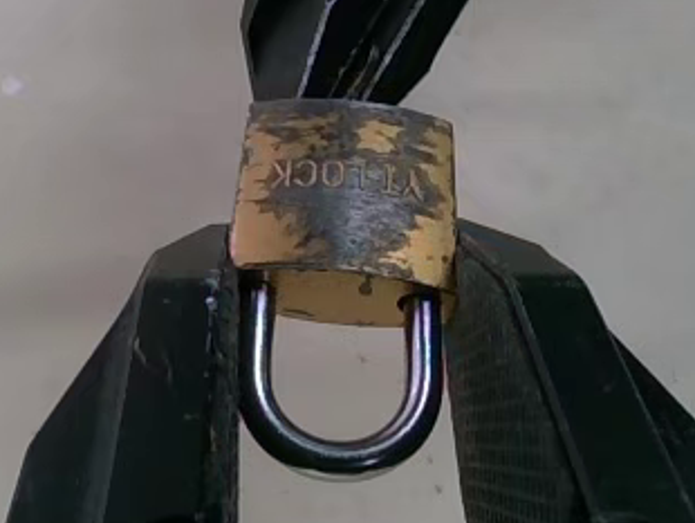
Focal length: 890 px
Of pixel 510,169 and pixel 50,459, the one in front from the camera's view is pixel 50,459.
In the comparison between pixel 561,483 and pixel 671,138, the closer to the camera is pixel 561,483.
In camera coordinates, pixel 137,151 has a depth of 7.8 inches.
A straight line from pixel 561,483 to pixel 236,405 would be 1.2 inches long.
